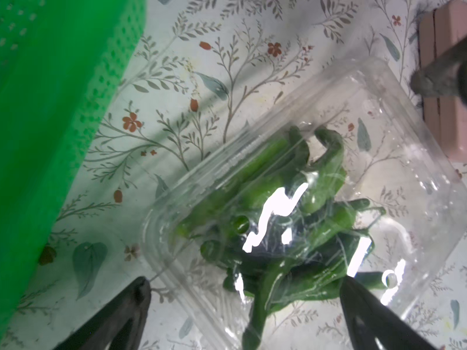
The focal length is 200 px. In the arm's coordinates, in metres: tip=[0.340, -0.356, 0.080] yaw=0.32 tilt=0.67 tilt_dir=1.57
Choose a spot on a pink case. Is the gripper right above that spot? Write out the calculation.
Pink case: pixel (465, 130)
Where the gripper would land: (224, 256)
Error right in the image ≈ 0.237 m
Error up in the image ≈ 0.105 m
Image right, in the arm's axes = (cos(yaw), sin(yaw)) = (cos(0.32), sin(0.32)) = (0.949, 0.315)
Image up, in the arm's axes = (-sin(yaw), cos(yaw)) = (-0.315, 0.949)
Move = error right × image right + error up × image up = 0.237 × (0.949, 0.315) + 0.105 × (-0.315, 0.949) = (0.192, 0.174) m
Goal = tip + move = (0.340, -0.356) + (0.192, 0.174) = (0.532, -0.182) m
Distance to move = √(0.192² + 0.174²) = 0.259 m
Lined up (within 0.02 m)? 0.259 ≥ 0.02, so no
